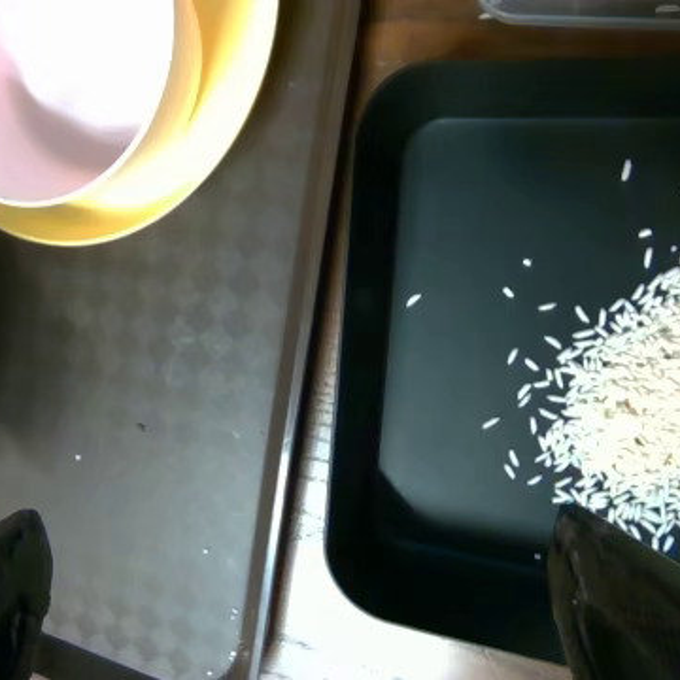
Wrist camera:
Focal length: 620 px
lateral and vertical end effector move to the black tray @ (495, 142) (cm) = 7.3 right, 4.4 up
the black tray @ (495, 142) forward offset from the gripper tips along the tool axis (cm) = 15.3
